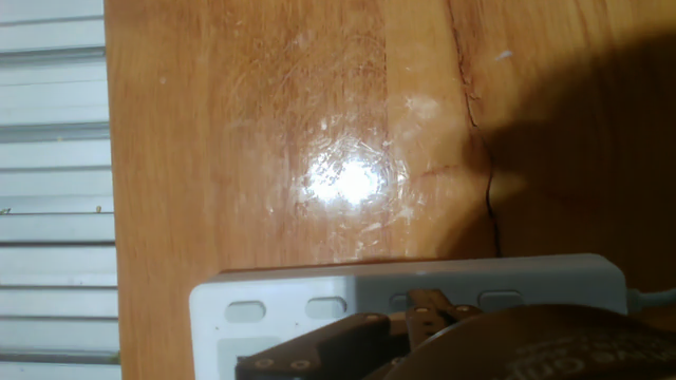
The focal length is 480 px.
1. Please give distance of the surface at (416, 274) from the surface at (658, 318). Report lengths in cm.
13.2 centimeters
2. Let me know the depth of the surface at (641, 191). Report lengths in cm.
25.1 centimeters
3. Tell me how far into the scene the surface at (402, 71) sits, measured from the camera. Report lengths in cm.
26.5 centimeters
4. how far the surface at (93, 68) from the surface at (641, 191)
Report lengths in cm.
31.8 centimeters
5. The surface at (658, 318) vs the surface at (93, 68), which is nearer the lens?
the surface at (658, 318)
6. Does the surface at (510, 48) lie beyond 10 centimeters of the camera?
yep
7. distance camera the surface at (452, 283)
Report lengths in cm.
23.6 centimeters
